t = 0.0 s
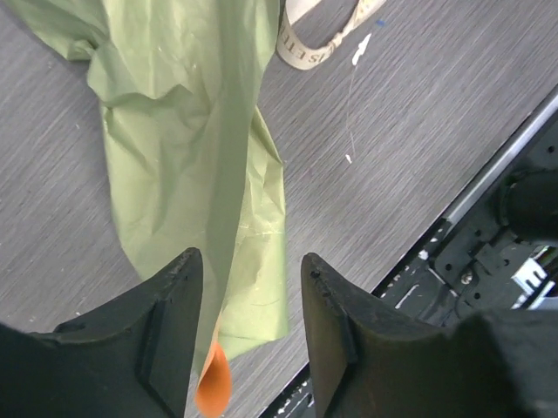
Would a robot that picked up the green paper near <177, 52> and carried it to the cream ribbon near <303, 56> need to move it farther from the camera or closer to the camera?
farther
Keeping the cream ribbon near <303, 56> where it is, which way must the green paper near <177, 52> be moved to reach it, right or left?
right
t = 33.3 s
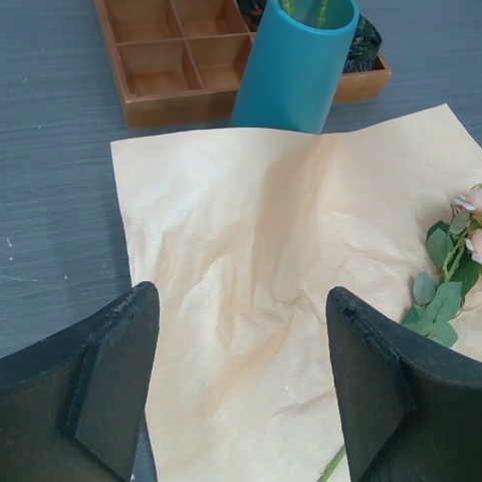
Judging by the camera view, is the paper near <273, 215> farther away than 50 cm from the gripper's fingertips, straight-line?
nope
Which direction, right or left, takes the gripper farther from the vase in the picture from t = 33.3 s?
left
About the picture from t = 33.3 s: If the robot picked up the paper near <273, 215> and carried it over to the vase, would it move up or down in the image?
up
